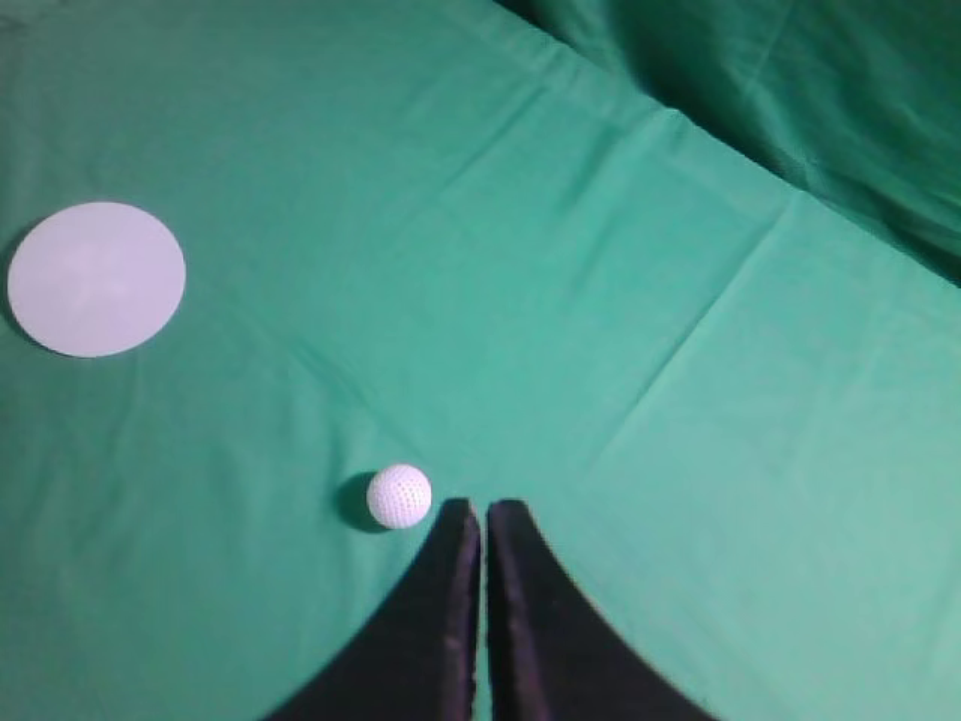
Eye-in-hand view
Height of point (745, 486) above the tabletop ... 0 centimetres.
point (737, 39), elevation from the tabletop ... 7 centimetres.
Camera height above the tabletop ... 49 centimetres.
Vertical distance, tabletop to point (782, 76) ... 6 centimetres.
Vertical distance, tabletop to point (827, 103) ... 5 centimetres.
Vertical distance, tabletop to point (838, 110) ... 5 centimetres.
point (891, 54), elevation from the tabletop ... 11 centimetres.
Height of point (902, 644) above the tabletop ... 0 centimetres.
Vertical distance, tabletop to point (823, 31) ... 10 centimetres.
